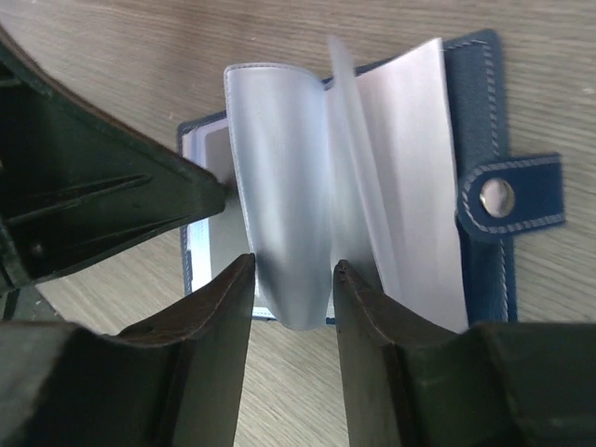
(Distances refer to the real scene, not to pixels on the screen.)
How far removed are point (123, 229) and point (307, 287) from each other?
75 mm

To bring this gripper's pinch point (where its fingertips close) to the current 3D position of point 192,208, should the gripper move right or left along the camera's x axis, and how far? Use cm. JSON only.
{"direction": "left", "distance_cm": 4.3}

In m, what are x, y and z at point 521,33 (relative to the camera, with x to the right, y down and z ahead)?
(0.073, -0.063, 0.119)

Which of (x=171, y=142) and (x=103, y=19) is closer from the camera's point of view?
(x=171, y=142)

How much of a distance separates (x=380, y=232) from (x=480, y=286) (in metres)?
0.037

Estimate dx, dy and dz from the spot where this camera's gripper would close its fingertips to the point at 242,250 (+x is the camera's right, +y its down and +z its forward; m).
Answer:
(-0.024, -0.006, 0.020)

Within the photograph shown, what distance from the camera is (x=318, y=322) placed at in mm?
147

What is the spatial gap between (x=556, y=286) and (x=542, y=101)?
0.059 m

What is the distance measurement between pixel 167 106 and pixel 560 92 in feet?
0.618

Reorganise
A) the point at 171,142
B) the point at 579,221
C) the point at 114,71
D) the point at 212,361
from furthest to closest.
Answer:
the point at 114,71 → the point at 171,142 → the point at 579,221 → the point at 212,361

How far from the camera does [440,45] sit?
0.119 meters

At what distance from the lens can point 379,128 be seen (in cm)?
13.1

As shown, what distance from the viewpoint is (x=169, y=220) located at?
150mm

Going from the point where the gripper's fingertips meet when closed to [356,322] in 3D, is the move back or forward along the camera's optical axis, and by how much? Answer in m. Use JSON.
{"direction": "back", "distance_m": 0.056}

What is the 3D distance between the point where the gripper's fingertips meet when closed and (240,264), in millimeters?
25

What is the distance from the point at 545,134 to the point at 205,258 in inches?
5.95

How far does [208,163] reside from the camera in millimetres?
181

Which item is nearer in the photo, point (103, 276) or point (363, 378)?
point (363, 378)

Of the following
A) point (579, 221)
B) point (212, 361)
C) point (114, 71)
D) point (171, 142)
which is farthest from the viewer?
point (114, 71)

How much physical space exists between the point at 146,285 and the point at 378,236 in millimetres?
158

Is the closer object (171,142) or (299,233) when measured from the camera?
(299,233)

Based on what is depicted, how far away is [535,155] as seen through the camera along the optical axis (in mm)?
113

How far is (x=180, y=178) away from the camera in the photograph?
14.7 cm

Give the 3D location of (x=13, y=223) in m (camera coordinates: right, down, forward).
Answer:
(-0.088, 0.000, 0.110)

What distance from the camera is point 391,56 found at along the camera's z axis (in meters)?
0.141

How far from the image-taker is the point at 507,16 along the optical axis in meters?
0.121

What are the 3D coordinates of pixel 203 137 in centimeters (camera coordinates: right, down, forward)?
(-4.8, -4.3, 18.4)
